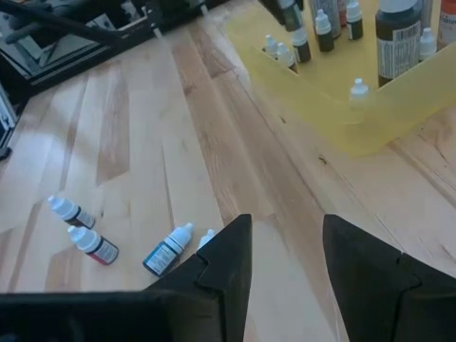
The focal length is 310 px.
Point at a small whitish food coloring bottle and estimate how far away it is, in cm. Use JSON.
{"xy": [91, 242], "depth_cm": 25.5}
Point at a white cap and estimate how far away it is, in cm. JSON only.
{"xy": [427, 38], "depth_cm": 26.4}
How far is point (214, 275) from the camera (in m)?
0.06
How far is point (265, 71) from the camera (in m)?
0.34
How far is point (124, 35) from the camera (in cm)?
64.1
